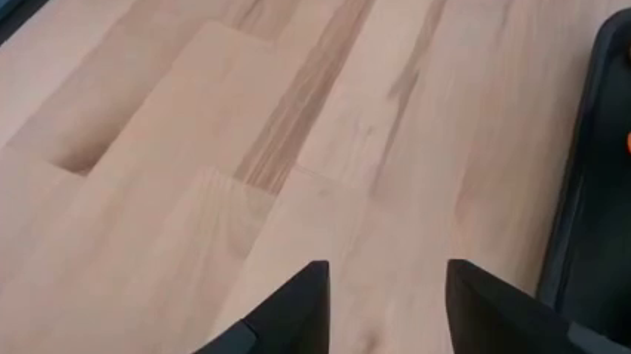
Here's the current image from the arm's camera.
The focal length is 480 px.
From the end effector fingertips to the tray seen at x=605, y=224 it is 221 millimeters.
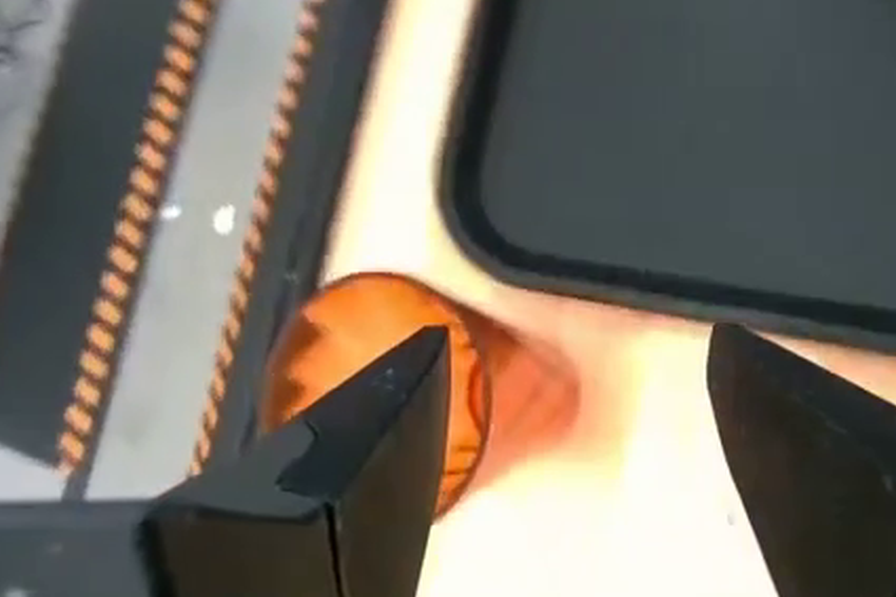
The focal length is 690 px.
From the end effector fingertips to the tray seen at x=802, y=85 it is 294 millimeters.
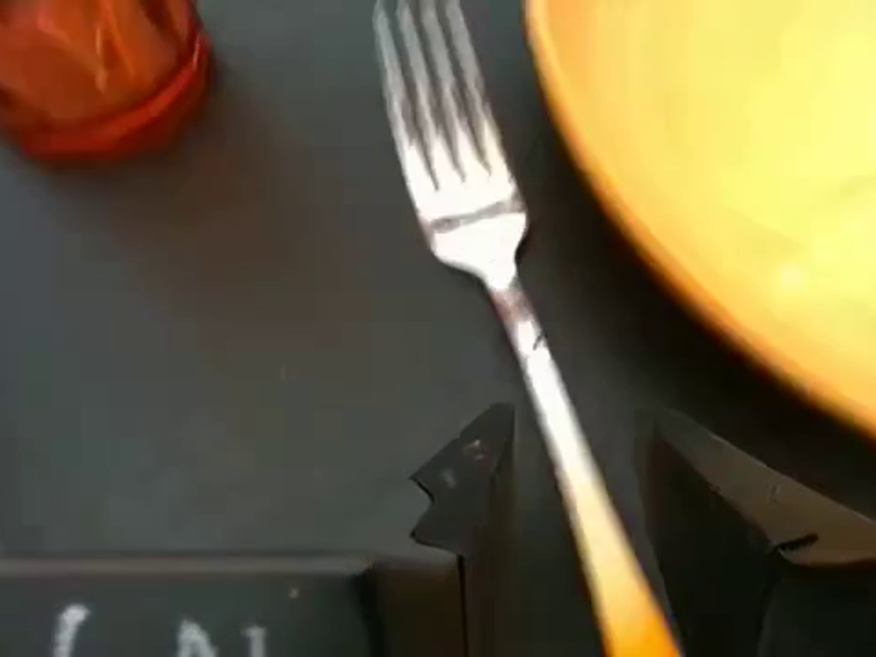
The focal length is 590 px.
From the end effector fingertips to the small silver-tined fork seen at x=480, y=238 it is 66 millimeters.
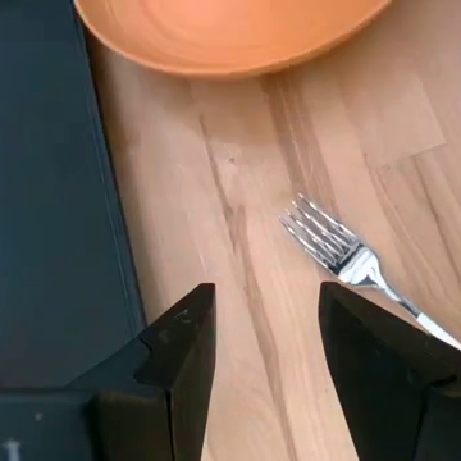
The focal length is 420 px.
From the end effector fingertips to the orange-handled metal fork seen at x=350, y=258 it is 149 millimeters.
